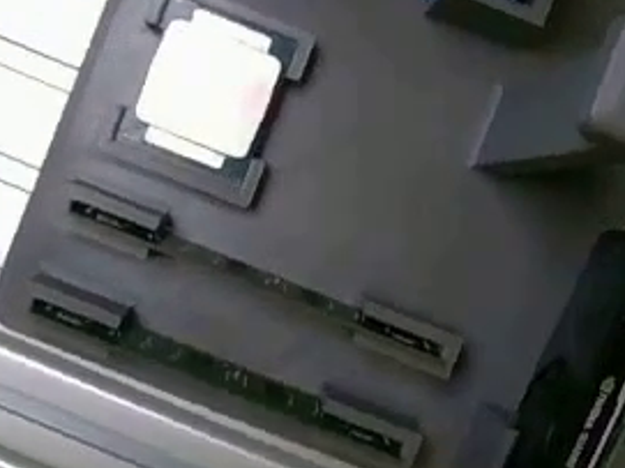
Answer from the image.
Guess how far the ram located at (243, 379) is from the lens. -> About 32.3 cm from the camera.
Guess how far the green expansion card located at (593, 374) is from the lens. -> About 26.3 cm from the camera.
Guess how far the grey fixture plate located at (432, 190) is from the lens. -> About 32.9 cm from the camera.
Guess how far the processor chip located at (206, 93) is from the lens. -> About 31.0 cm from the camera.
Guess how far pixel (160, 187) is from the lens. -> About 32.4 cm from the camera.
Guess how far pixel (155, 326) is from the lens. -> About 32.6 cm from the camera.
